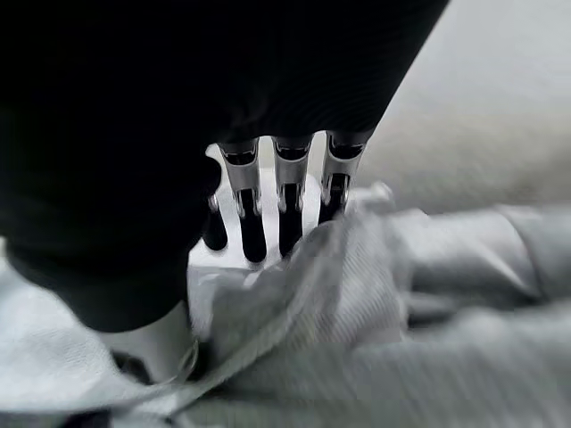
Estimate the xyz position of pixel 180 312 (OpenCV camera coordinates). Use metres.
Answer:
(-0.025, 0.023, 0.078)

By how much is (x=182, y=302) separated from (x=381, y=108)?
80 millimetres

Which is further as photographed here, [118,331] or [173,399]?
[173,399]

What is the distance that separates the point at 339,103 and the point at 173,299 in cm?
6.7

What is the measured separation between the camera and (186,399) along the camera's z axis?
10.2 centimetres

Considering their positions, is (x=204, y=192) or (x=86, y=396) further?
(x=86, y=396)

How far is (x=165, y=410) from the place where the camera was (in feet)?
0.348

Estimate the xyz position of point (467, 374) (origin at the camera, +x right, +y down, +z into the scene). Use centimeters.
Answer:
(6.7, 5.1, 9.7)

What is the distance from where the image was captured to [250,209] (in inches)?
4.99

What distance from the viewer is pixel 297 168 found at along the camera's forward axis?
0.126 metres

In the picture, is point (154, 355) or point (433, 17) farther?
point (154, 355)

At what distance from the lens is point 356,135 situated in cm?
10.0

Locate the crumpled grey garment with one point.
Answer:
(419,295)

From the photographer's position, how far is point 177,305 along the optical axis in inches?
2.93

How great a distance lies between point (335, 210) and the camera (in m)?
0.138

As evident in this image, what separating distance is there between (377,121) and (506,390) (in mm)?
98

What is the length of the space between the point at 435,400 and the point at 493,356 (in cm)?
2.7

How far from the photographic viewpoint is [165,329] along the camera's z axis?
2.97 inches
